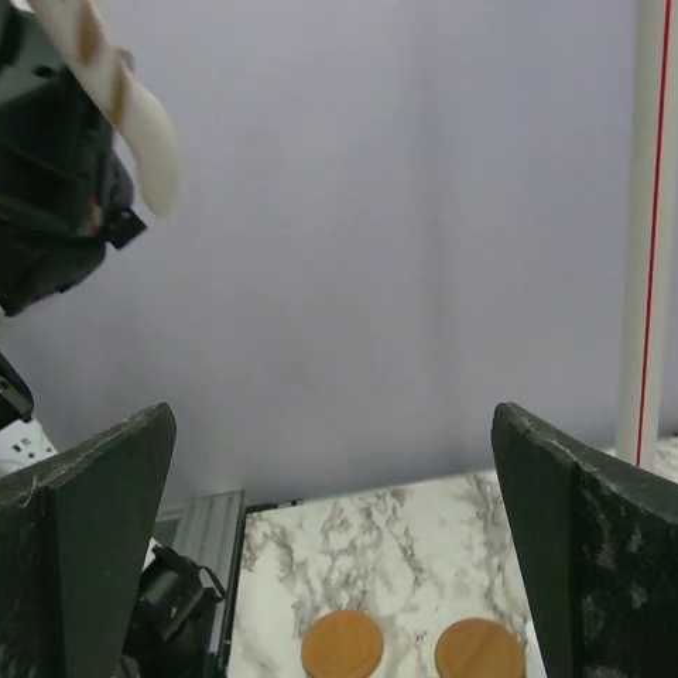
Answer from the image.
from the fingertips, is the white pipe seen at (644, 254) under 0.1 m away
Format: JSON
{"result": false}
